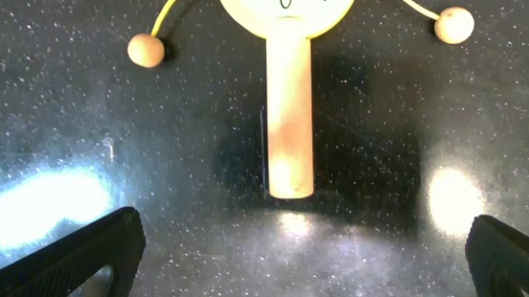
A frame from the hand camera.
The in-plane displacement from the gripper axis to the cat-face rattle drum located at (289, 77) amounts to 0.5 centimetres left and 3.4 centimetres up.
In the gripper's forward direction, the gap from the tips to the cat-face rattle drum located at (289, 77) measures 2.2 centimetres.
